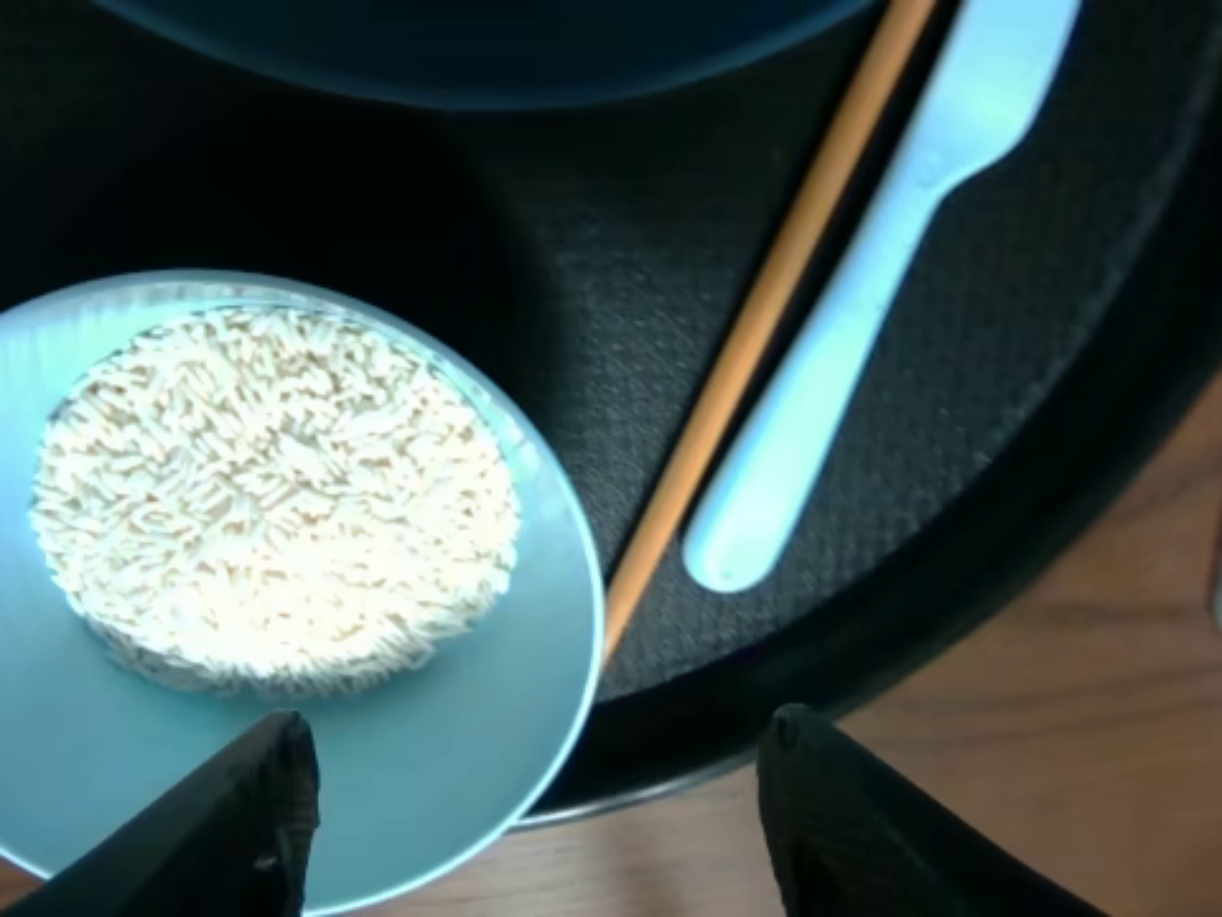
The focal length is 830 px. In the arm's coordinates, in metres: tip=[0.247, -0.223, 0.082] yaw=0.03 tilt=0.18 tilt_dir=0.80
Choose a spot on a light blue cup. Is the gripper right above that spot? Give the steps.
Light blue cup: pixel (34, 737)
Spot straight below the gripper: (489, 509)
Gap right in the image ≈ -0.086 m
Gap up in the image ≈ -0.036 m
Image right, in the arm's axes = (cos(yaw), sin(yaw)) = (cos(0.03), sin(0.03)) = (1.000, 0.030)
Image up, in the arm's axes = (-sin(yaw), cos(yaw)) = (-0.030, 1.000)
Move = gap right · image right + gap up · image up = -0.086 · (1.000, 0.030) + (-0.036) · (-0.030, 1.000) = (-0.085, -0.039) m
Target = tip + move = (0.247, -0.223) + (-0.085, -0.039) = (0.162, -0.262) m
Length of the move = √((-0.085)² + (-0.039)²) = 0.094 m
Lined up (within 0.02 m)? 0.094 ≥ 0.02, so no
